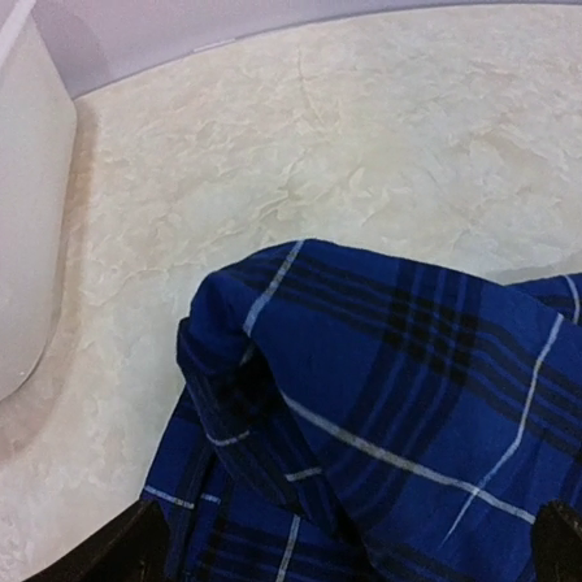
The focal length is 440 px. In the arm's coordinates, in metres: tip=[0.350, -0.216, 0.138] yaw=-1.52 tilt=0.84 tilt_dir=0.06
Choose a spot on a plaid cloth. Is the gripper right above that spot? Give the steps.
Plaid cloth: at (381, 418)
Where the gripper would land: (350, 511)
Error right in the picture ~ 0.013 m
Error up in the picture ~ 0.038 m
Picture right, in the arm's axes = (cos(yaw), sin(yaw)) = (cos(-1.52), sin(-1.52)) = (0.051, -0.999)
Picture up, in the arm's axes = (-sin(yaw), cos(yaw)) = (0.999, 0.051)
Move = error right * picture right + error up * picture up = 0.013 * (0.051, -0.999) + 0.038 * (0.999, 0.051) = (0.039, -0.011) m
Target = tip + move = (0.350, -0.216) + (0.039, -0.011) = (0.389, -0.227) m
Length of the move = sqrt(0.039**2 + (-0.011)**2) = 0.041 m
Lined up (within 0.02 m)? 0.041 >= 0.02, so no
